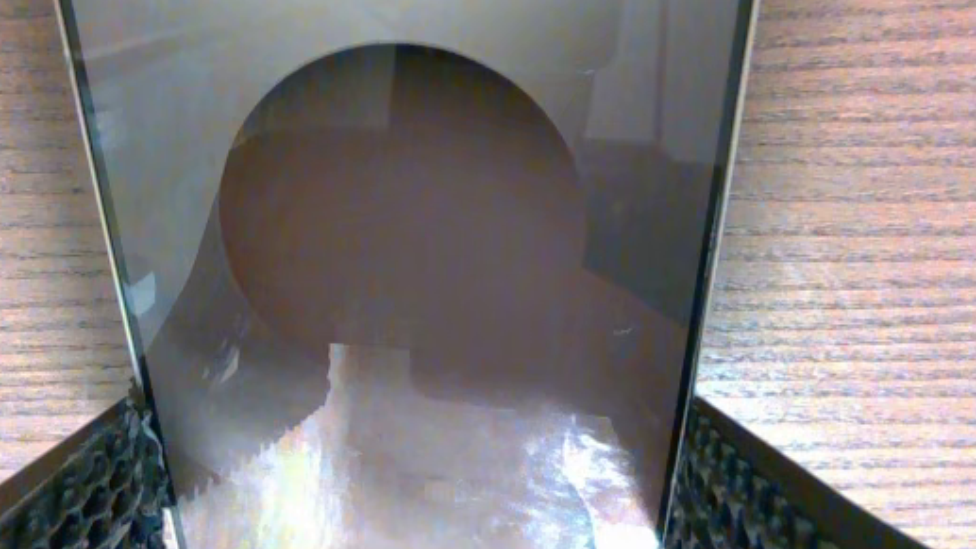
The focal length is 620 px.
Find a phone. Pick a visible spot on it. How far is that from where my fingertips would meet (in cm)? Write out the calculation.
Where the fingertips would meet: pixel (423, 432), depth ≈ 9.5 cm
Phone: pixel (410, 66), depth ≈ 7.1 cm
Forward = object depth - fingertip depth = 7.1 - 9.5 = -2.4 cm
Right of the fingertips ≈ -0.1 cm
Down from the fingertips ≈ -5.1 cm
Distance = √(forward² + right² + down²) = √((-2.4)² + (-0.1)² + (-5.1)²) = 5.6 cm
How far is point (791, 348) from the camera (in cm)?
9.5
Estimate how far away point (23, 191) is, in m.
0.09
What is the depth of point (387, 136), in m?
0.07
